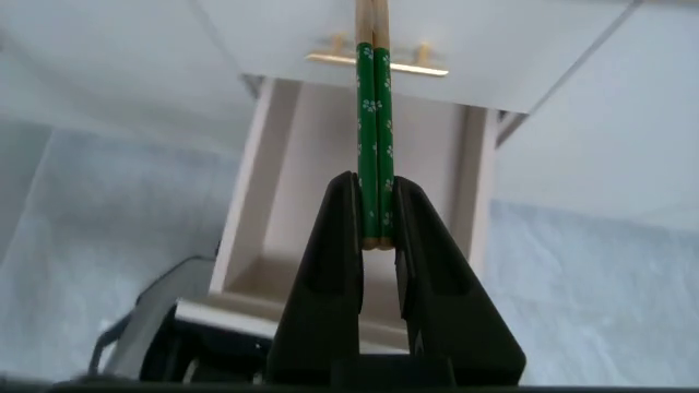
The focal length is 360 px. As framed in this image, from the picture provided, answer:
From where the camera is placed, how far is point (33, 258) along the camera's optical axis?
1.10 m

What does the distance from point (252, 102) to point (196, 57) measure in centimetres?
12.7

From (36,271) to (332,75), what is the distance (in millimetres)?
1196

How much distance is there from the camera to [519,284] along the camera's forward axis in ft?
3.21

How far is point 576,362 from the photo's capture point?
0.94m

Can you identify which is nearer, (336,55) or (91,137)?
(336,55)

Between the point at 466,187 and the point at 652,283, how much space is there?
30.53 inches

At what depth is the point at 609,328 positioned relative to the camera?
94.7cm

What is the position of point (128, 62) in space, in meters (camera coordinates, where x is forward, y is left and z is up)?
(0.543, 0.336, 0.204)

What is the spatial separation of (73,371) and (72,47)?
3.270 feet

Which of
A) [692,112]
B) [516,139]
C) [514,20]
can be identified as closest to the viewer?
[514,20]

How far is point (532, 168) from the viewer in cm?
72.4

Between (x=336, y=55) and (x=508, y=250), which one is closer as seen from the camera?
(x=336, y=55)

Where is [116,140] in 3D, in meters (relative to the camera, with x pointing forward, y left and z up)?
(1.133, 0.739, 0.177)

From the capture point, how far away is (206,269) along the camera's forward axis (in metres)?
0.78

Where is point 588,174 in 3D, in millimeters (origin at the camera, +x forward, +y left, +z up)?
(708, -479, 43)

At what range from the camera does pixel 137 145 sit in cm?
112.9

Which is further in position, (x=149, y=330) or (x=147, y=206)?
(x=147, y=206)

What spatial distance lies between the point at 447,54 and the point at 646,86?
0.774ft

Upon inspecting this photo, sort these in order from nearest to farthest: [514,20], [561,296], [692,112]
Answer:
1. [514,20]
2. [692,112]
3. [561,296]

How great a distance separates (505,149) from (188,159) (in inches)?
35.85

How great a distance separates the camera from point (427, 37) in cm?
38.3

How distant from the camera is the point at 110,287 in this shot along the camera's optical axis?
107.8 centimetres
